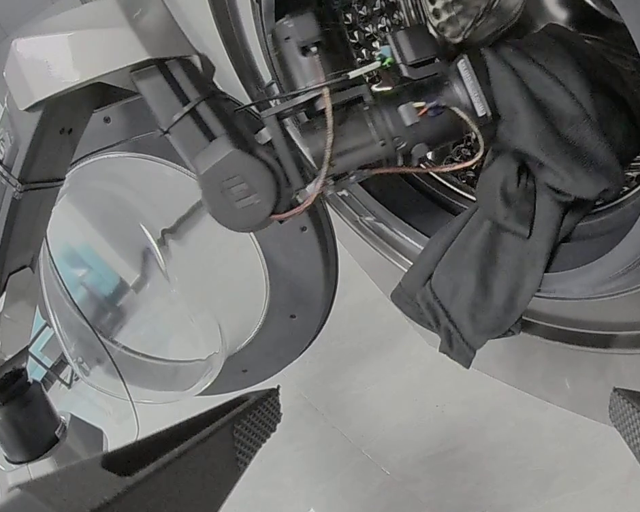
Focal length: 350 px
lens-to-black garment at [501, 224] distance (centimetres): 22.8
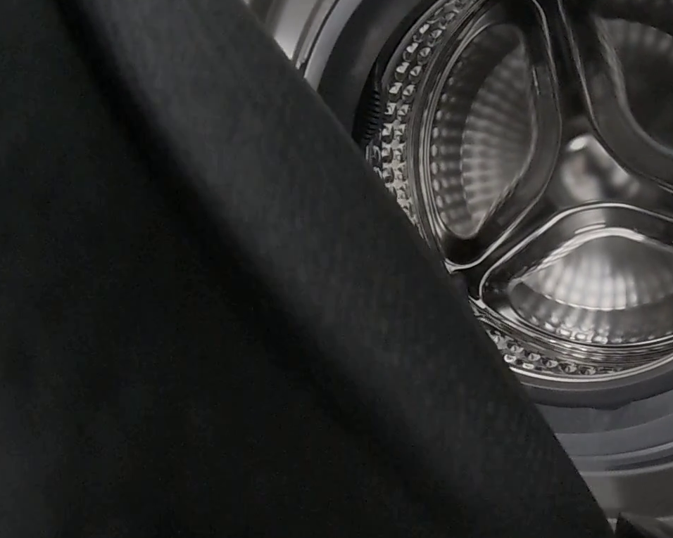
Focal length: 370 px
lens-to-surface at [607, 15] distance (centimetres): 30.5
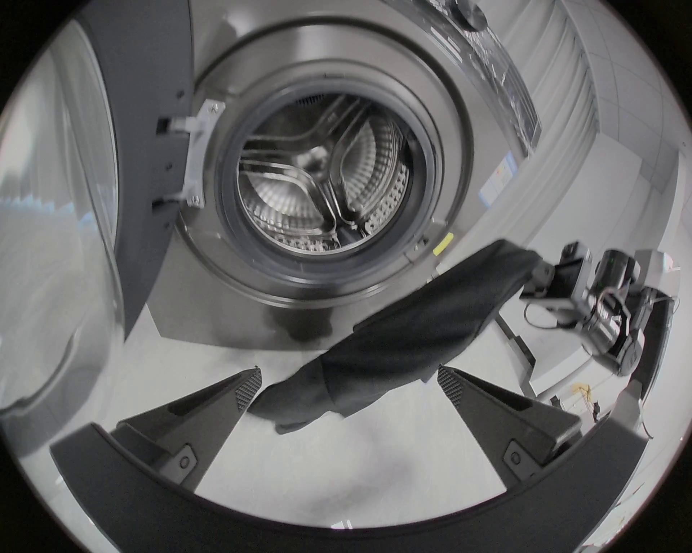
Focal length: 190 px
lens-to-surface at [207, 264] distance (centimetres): 25.2
